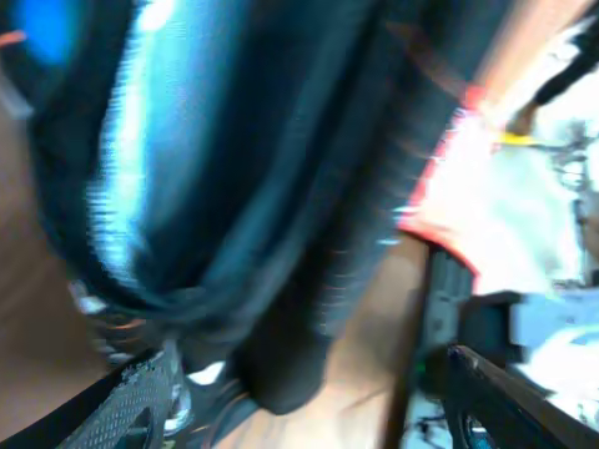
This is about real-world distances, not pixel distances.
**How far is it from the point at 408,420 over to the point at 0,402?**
Approximately 370 millimeters.

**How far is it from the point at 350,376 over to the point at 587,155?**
Approximately 2021 millimeters.

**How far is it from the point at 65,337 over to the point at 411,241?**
Approximately 414 millimeters.

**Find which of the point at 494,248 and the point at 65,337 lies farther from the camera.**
The point at 494,248.

